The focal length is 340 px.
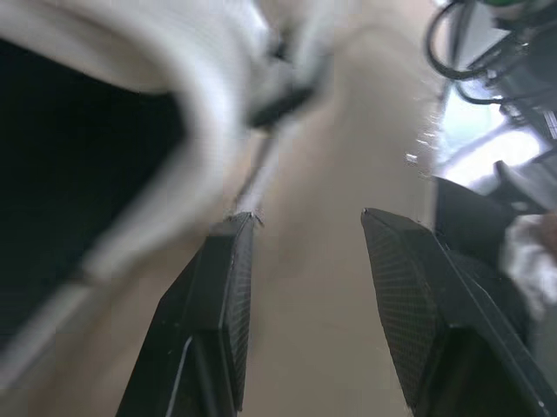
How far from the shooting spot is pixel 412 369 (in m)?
0.07

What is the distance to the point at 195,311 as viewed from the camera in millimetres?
60

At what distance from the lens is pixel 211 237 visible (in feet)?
0.25

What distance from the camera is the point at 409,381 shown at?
0.224ft

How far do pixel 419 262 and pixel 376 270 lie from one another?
0.081 ft

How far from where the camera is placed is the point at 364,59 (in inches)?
11.09

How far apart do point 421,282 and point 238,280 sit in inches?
1.39

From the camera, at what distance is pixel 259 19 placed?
0.258 feet

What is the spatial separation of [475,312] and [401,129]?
22.2 centimetres

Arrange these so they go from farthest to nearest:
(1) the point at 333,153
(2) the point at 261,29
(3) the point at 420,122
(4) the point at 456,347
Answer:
(3) the point at 420,122 > (1) the point at 333,153 > (2) the point at 261,29 > (4) the point at 456,347

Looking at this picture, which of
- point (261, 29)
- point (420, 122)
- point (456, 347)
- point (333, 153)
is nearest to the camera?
point (456, 347)

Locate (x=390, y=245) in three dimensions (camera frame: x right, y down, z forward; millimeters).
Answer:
(25, 9, 79)

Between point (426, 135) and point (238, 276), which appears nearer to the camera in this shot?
point (238, 276)

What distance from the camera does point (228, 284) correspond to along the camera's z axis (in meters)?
0.06

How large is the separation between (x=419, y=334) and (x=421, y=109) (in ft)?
0.87

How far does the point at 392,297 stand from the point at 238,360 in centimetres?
3.6

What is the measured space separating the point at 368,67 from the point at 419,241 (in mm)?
242

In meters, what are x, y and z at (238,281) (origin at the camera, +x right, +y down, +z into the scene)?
(-0.009, 0.016, 0.070)

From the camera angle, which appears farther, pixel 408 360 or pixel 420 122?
pixel 420 122

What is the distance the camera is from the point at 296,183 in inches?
6.75

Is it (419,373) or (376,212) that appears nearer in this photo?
(419,373)

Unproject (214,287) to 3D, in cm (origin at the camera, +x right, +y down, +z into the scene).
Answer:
(-1.3, 1.6, 6.4)

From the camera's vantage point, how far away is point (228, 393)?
0.212 ft
